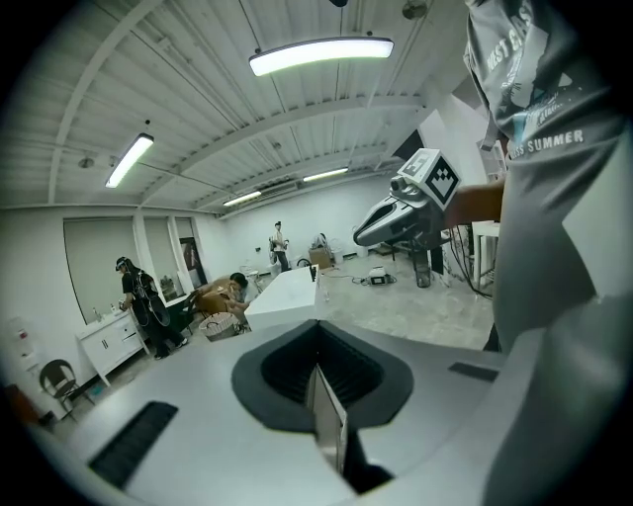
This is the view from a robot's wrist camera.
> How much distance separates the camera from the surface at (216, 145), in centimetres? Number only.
172.5
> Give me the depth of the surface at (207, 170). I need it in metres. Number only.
2.407
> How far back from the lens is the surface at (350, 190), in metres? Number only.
4.713
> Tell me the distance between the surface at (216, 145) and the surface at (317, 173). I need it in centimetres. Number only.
248.5
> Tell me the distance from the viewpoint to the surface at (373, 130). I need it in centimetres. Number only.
251.5
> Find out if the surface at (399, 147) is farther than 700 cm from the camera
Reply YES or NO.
NO
